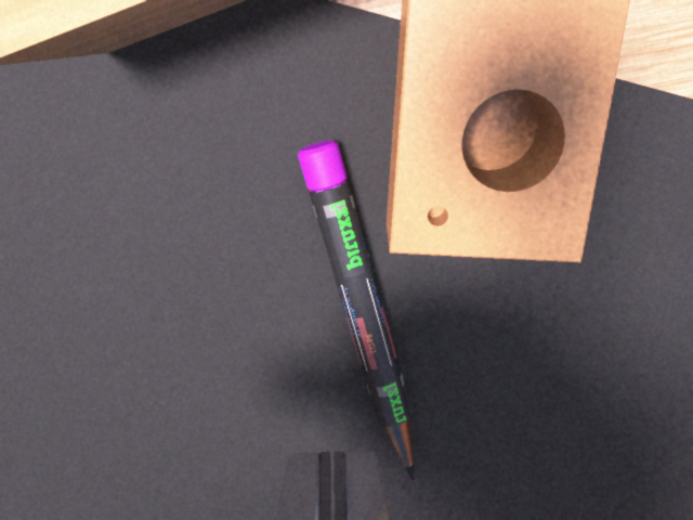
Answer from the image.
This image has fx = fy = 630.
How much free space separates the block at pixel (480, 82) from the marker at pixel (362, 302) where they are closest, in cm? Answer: around 0.7 cm
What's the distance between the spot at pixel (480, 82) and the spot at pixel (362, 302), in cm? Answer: around 7.2 cm
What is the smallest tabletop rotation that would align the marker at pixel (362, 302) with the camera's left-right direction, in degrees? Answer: around 75°
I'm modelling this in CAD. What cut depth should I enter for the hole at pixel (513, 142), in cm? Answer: around 2.6 cm
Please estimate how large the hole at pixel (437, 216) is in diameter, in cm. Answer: around 0.5 cm
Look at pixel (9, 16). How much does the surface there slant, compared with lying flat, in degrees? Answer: around 0°
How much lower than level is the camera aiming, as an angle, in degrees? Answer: around 70°
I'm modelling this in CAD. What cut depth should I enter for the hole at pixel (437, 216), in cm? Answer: around 0.8 cm
